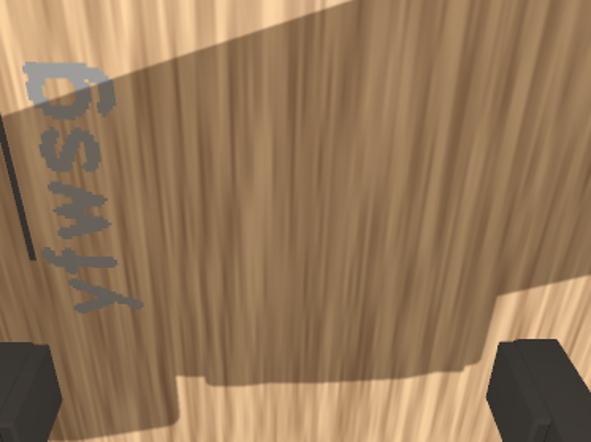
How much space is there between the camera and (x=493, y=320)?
114mm

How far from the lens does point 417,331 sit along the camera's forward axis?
0.378 ft

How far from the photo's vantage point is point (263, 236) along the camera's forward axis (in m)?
0.10

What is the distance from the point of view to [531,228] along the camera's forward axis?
10.4 cm

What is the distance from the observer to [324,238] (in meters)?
0.10

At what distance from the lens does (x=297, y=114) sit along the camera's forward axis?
0.09m

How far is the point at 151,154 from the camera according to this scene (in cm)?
9.6

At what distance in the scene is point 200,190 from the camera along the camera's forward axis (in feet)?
0.33

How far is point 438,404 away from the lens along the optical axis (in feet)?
0.41
